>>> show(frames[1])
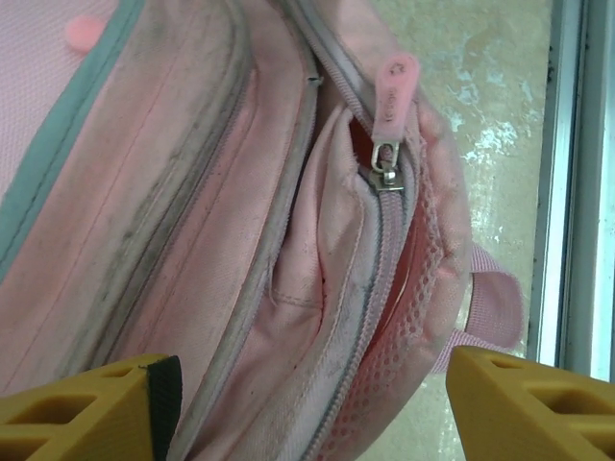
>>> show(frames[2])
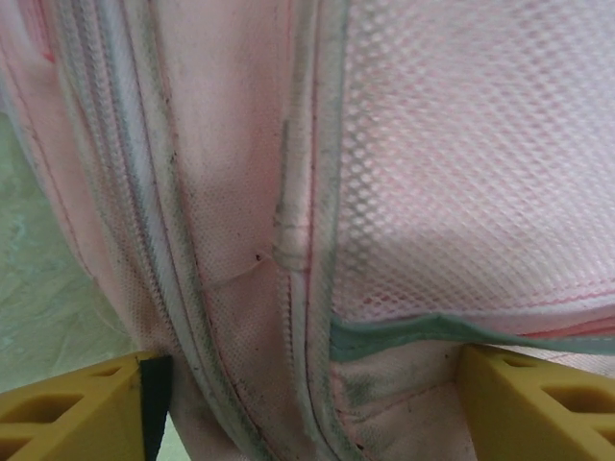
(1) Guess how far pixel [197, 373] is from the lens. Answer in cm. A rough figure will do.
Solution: Around 9 centimetres
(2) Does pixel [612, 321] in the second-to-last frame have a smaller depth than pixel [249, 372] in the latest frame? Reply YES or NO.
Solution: NO
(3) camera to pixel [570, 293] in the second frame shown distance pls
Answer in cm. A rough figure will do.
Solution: Around 8 centimetres
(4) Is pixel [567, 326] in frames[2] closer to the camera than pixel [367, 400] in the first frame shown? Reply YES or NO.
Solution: YES
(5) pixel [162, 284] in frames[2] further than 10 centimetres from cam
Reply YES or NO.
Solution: NO
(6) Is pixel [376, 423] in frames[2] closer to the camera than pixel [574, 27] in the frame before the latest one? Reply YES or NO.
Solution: YES
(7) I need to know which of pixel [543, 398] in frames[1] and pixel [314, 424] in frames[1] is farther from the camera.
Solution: Pixel [314, 424] in frames[1]
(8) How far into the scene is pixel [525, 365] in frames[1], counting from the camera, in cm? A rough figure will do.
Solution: Around 8 centimetres
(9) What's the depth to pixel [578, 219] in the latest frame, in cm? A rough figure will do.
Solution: Around 7 centimetres
